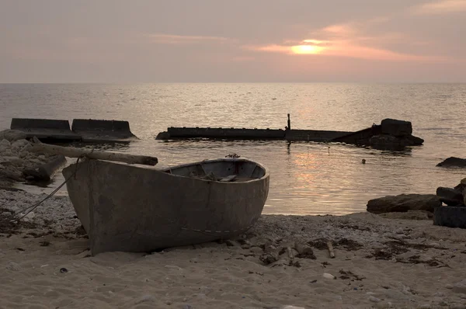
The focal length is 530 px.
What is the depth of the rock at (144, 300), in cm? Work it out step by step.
Edge pixels: (137, 301), (155, 298)
Actual size: about 22.9 cm
Size in the image = sqrt((155 - 137)^2 + (301 - 298)^2) = 18 px
Distance from the camera = focal length * actual size / size in the image = 530 * 22.9 / 18 = 674.3 cm
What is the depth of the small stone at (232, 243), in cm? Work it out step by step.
Edge pixels: (225, 243), (239, 244)
Actual size: about 26.2 cm
Size in the image = sqrt((239 - 225)^2 + (244 - 243)^2) = 14 px
Distance from the camera = focal length * actual size / size in the image = 530 * 26.2 / 14 = 991.9 cm
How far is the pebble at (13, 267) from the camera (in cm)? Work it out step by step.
Edge pixels: (6, 265), (19, 269)
Actual size: about 20.4 cm
Size in the image = sqrt((19 - 6)^2 + (269 - 265)^2) = 14 px
Distance from the camera = focal length * actual size / size in the image = 530 * 20.4 / 14 = 772.3 cm
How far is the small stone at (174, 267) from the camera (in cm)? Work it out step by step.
Edge pixels: (164, 265), (182, 269)
Actual size: about 27.7 cm
Size in the image = sqrt((182 - 164)^2 + (269 - 265)^2) = 18 px
Distance from the camera = focal length * actual size / size in the image = 530 * 27.7 / 18 = 815.6 cm
